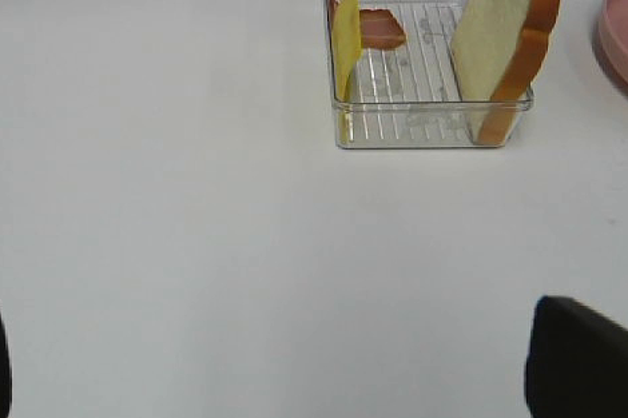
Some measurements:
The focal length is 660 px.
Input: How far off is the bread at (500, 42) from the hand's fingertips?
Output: approx. 371 millimeters
